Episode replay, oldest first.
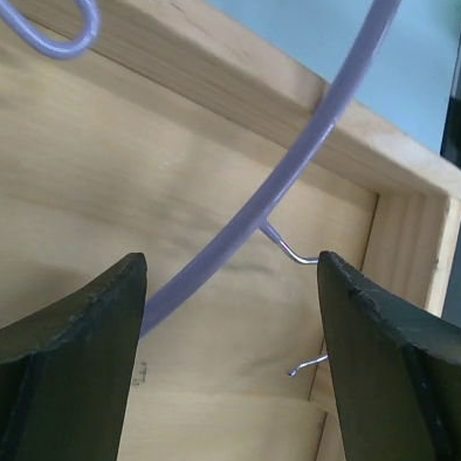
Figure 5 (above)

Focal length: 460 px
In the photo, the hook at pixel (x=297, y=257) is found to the right of the gripper.
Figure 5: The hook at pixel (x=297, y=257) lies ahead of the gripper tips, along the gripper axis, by 2.1in.
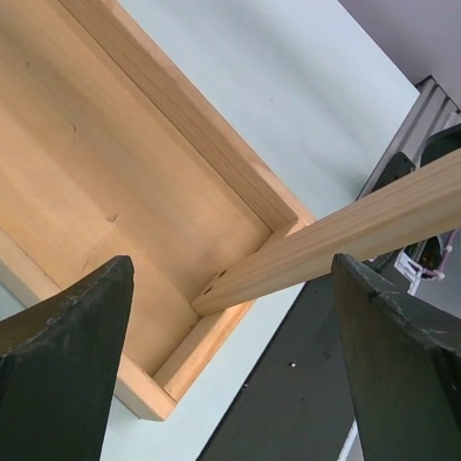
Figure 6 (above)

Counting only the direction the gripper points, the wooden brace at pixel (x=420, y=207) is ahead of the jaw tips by 2.0in.
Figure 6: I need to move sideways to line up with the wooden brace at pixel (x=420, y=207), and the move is 3.4in right.
